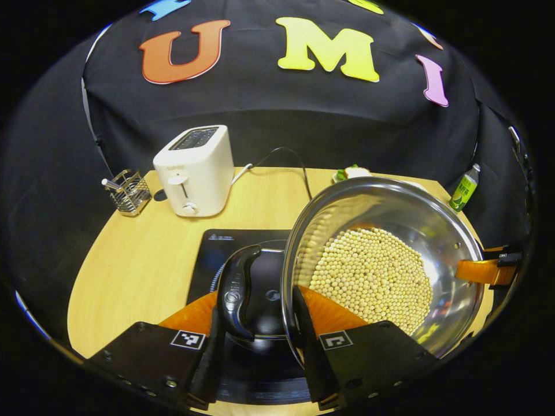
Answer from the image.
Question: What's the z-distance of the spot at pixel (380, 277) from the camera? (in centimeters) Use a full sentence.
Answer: Along the camera's viewing axis, the spot at pixel (380, 277) is 16.9 cm out.

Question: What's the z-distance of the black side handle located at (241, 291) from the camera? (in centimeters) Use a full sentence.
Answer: Along the camera's viewing axis, the black side handle located at (241, 291) is 10.2 cm out.

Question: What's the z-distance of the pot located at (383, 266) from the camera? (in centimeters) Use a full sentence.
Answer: Along the camera's viewing axis, the pot located at (383, 266) is 18.0 cm out.

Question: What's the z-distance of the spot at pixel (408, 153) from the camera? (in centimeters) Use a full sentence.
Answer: Along the camera's viewing axis, the spot at pixel (408, 153) is 57.2 cm out.

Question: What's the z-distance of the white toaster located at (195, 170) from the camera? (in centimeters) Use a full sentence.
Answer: Along the camera's viewing axis, the white toaster located at (195, 170) is 28.1 cm out.

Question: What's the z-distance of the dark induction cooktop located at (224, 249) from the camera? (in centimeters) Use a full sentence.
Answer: Along the camera's viewing axis, the dark induction cooktop located at (224, 249) is 25.5 cm out.

